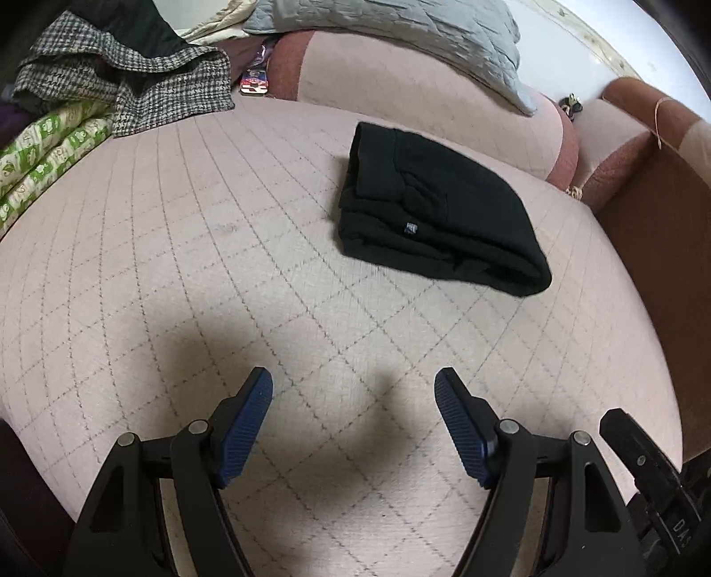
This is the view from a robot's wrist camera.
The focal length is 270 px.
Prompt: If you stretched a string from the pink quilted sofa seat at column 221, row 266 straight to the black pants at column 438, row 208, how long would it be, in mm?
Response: 163 mm.

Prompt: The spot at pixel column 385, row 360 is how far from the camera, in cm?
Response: 16.3 cm.

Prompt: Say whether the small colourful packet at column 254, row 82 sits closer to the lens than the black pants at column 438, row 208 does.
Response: No.

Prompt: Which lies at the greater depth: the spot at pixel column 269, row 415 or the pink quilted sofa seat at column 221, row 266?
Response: The pink quilted sofa seat at column 221, row 266.

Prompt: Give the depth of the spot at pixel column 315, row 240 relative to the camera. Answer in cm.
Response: 21.0 cm.

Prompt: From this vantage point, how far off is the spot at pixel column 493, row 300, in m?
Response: 0.215 m.

